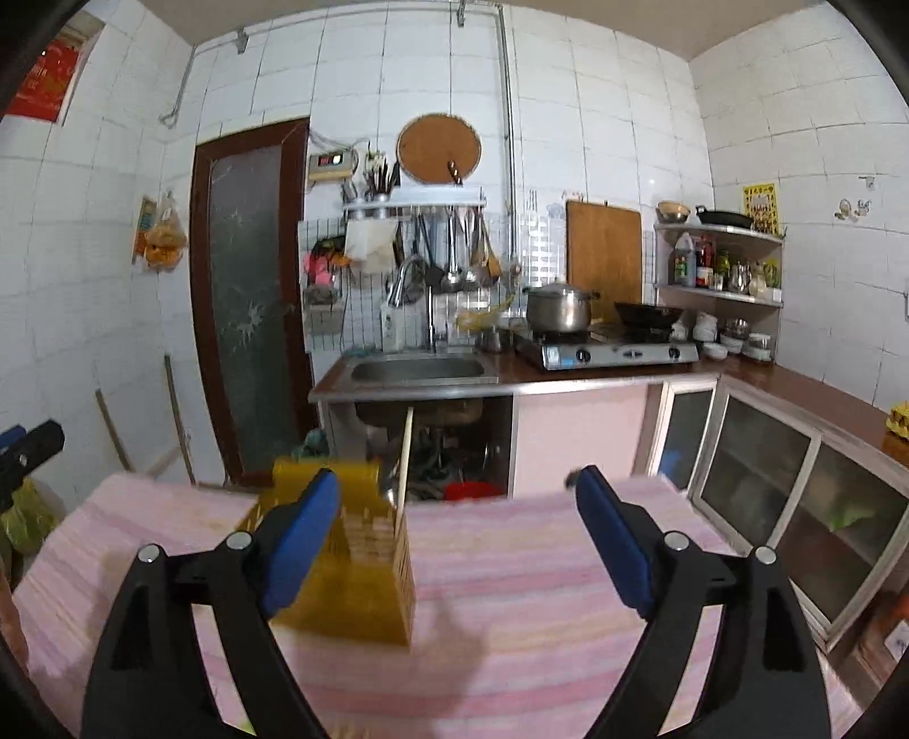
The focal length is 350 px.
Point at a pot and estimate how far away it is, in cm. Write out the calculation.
Pixel: (557, 308)
Endpoints: (561, 283), (561, 333)
Size in the image = 333 - 283 = 50 px
Real size: about 17.4 cm
Distance = focal length * real size / size in the image = 350 * 17.4 / 50 = 121.8 cm
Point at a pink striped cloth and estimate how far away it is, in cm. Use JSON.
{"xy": [525, 637], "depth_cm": 26.3}
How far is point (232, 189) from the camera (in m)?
1.259
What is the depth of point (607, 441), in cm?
121.7
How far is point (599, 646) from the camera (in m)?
0.237
